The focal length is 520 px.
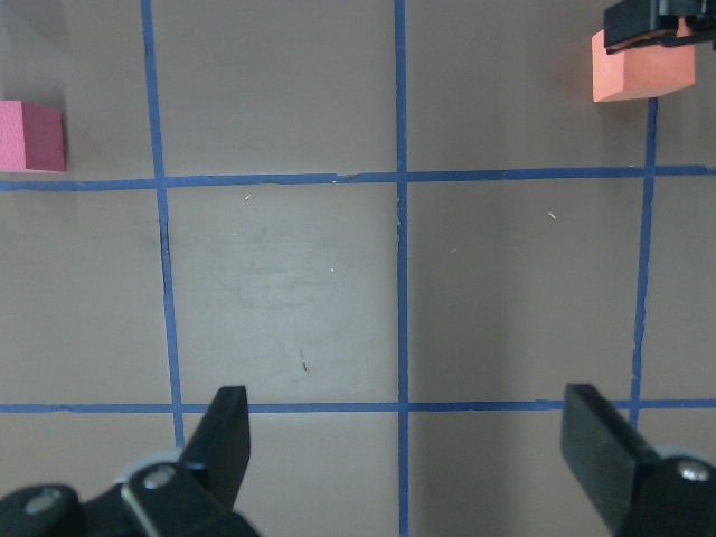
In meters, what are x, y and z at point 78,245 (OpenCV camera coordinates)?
(-0.293, -0.022, 0.531)

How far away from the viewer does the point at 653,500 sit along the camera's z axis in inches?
3.55

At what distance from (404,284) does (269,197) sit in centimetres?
16.0

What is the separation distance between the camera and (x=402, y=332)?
535mm

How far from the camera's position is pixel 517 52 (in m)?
0.491

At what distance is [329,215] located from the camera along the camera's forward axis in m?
0.519

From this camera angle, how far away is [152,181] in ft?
1.703

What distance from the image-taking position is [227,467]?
12.4 centimetres

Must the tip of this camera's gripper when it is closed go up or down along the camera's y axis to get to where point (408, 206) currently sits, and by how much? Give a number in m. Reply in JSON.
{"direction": "up", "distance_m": 0.098}

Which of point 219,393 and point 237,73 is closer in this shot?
point 219,393

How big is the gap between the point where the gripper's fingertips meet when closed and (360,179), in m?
0.376

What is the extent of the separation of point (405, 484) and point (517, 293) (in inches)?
9.32

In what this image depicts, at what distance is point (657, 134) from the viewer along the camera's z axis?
19.64 inches

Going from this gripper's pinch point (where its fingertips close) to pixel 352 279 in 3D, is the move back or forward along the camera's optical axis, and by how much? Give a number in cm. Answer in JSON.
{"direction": "forward", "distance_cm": 36.9}

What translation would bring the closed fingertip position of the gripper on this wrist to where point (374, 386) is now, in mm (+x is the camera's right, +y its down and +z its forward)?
(-4, 86, 385)

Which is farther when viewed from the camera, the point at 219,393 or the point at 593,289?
the point at 593,289

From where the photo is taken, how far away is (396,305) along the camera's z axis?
1.742 ft

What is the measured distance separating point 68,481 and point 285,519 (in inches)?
9.51

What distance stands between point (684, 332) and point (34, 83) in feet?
2.264

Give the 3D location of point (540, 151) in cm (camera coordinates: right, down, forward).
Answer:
(16.7, -11.1, 50.4)

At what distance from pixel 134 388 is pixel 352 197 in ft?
1.005

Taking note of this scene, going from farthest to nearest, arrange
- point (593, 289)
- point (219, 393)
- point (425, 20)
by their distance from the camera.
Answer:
point (593, 289) > point (425, 20) > point (219, 393)

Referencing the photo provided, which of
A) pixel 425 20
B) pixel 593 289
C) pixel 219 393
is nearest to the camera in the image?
pixel 219 393

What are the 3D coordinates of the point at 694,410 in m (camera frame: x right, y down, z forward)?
(0.338, 0.148, 0.539)

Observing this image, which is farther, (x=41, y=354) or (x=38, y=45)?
(x=41, y=354)

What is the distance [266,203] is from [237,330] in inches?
5.32

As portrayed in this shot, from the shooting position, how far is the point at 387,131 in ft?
1.658
